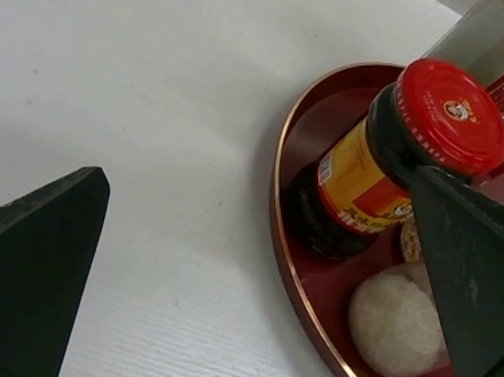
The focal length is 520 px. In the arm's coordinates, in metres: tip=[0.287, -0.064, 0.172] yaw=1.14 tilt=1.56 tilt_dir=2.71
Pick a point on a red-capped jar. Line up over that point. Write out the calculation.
Red-capped jar: pixel (444, 120)
Spot straight below the gripper: (112, 333)
Error right in the image ≈ 0.108 m
Error up in the image ≈ 0.076 m
Image right, in the arm's axes = (cos(yaw), sin(yaw)) = (cos(1.14), sin(1.14)) = (0.418, 0.909)
Image up, in the arm's axes = (-sin(yaw), cos(yaw)) = (-0.909, 0.418)
Move = error right × image right + error up × image up = 0.108 × (0.418, 0.909) + 0.076 × (-0.909, 0.418) = (-0.024, 0.130) m
Target = tip + move = (0.287, -0.064) + (-0.024, 0.130) = (0.263, 0.066) m
Distance to move = √((-0.024)² + 0.130²) = 0.132 m
Lined up before the move (within 0.02 m)? 0.132 ≥ 0.02, so no
